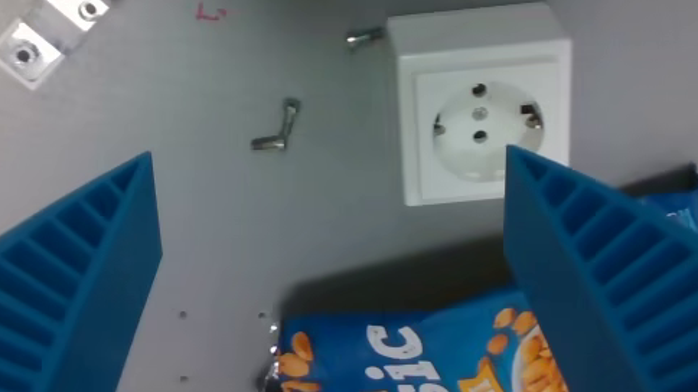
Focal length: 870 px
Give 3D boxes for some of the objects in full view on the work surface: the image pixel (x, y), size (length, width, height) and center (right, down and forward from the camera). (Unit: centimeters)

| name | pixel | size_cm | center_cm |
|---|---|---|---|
| white power socket | [472, 85] | [6.1, 6.0, 5.2] | [4.8, -3.9, 33.4] |

